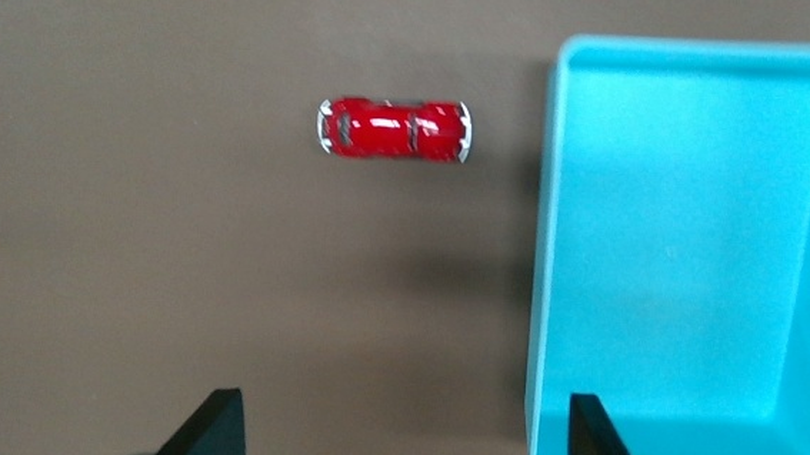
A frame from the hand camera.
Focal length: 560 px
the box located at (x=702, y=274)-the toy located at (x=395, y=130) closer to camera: the toy
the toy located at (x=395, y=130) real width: 0.038 metres
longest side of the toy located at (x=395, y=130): 0.118 metres
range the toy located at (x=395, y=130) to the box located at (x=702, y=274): 0.280 metres
